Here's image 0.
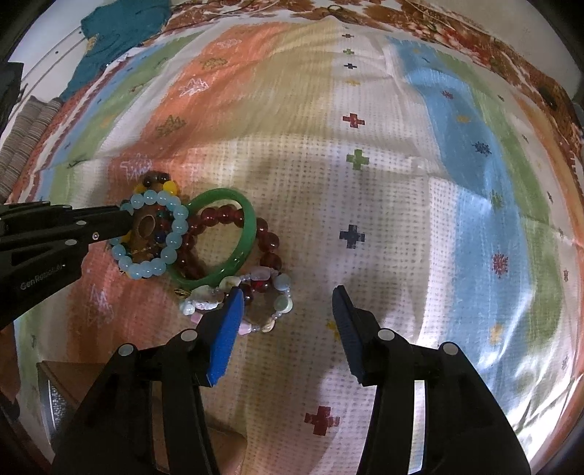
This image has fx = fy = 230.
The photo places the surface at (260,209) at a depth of 6.0 in.
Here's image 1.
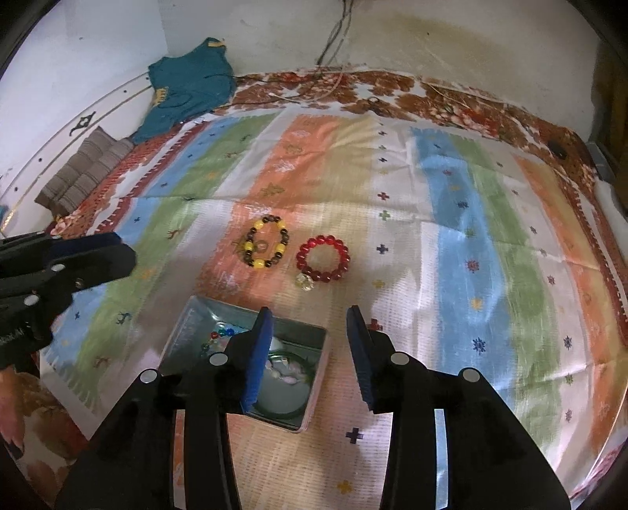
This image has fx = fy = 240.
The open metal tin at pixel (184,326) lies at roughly 8.1 in from the camera.
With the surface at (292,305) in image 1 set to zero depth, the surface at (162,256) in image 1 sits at 1.8 in.
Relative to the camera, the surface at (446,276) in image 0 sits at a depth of 4.9 in.
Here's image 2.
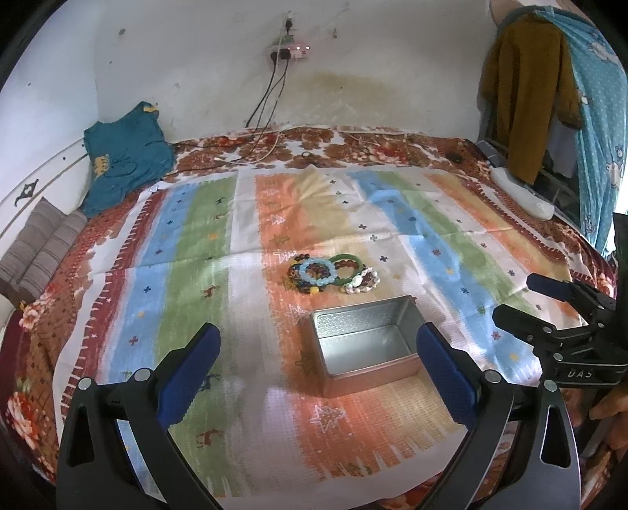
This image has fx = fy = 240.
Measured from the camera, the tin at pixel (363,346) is 12.5 in away.
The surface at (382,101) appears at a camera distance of 38.2 in.
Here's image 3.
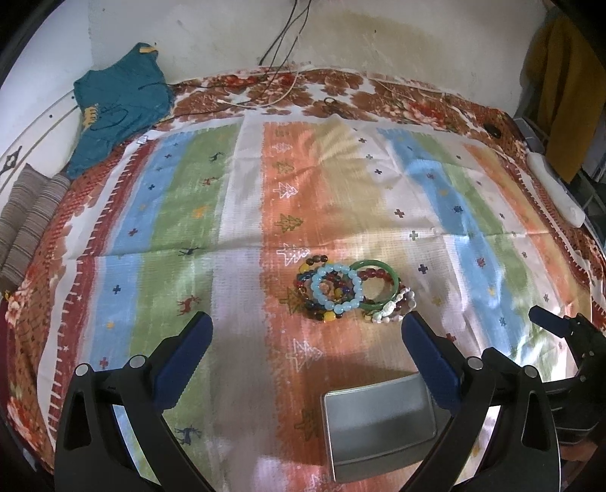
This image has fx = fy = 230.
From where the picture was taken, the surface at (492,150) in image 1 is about 19.2 in away.
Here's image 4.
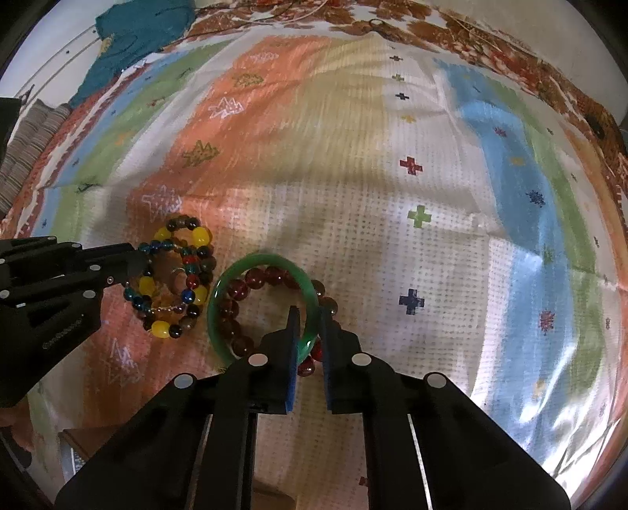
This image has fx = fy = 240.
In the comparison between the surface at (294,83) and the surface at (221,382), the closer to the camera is the surface at (221,382).
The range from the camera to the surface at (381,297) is 5.5 in.
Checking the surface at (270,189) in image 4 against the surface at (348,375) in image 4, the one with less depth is the surface at (348,375) in image 4.
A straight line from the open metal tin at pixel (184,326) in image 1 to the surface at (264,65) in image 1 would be 43.1 in long.
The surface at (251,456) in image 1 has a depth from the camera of 6.5 in.
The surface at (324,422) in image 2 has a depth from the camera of 9.1 in.
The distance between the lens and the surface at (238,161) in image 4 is 7.1 in.
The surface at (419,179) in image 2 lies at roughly 32.2 in from the camera.
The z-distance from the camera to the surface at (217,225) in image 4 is 6.3 in.
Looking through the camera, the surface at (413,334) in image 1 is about 9.4 in away.
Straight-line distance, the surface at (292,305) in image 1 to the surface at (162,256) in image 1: 8.8 in.
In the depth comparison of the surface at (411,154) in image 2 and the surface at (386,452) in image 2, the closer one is the surface at (386,452) in image 2.
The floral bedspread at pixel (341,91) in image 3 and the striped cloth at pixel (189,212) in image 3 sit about 25.8 in from each other.
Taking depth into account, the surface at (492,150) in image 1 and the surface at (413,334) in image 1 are 23.4 in apart.
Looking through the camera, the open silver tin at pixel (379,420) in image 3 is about 7.7 in away.
